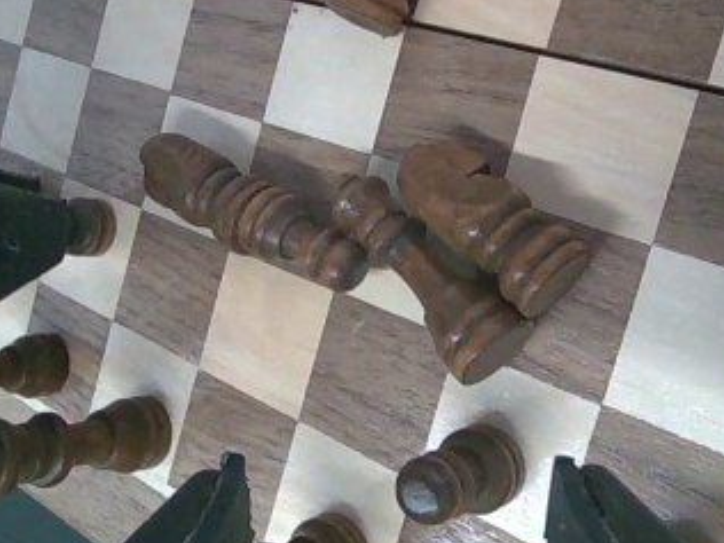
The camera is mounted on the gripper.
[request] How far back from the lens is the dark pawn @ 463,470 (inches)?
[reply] Roughly 6.2 in from the viewpoint.
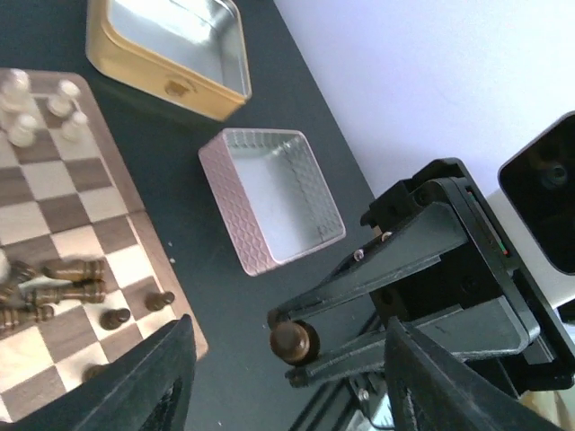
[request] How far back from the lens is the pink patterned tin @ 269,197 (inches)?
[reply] Roughly 20.1 in from the viewpoint.
